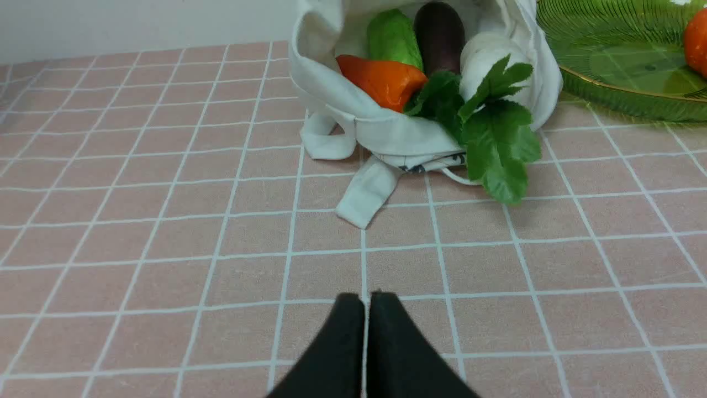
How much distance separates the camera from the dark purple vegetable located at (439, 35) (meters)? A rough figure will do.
Around 0.43 m.
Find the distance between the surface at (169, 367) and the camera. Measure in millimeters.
I'd say 262 mm.
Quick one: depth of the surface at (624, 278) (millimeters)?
Maybe 285 mm.
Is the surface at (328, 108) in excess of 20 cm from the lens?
yes
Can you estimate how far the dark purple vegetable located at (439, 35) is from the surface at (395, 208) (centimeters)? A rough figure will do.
Best guess: 18 cm.
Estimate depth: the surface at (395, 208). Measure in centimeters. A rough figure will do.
Roughly 34 cm.
